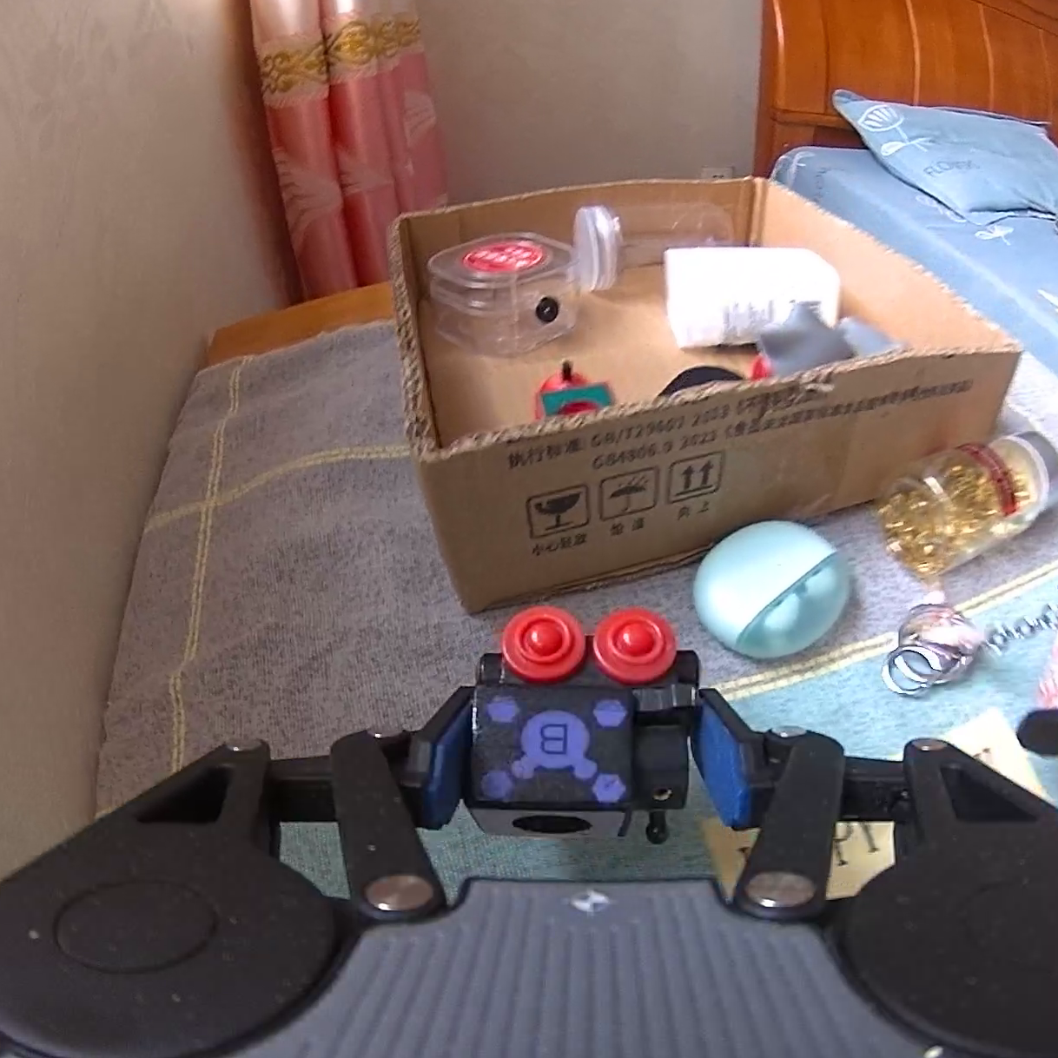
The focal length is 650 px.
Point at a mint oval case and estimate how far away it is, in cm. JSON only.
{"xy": [771, 599], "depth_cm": 21.5}
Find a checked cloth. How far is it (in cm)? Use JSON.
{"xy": [266, 573], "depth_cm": 25.1}
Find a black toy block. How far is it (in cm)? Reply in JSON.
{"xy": [548, 747], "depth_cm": 12.7}
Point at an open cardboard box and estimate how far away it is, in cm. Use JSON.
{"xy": [684, 486], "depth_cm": 22.2}
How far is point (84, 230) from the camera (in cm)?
23.0
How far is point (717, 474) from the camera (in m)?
0.222
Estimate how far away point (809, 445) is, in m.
0.226
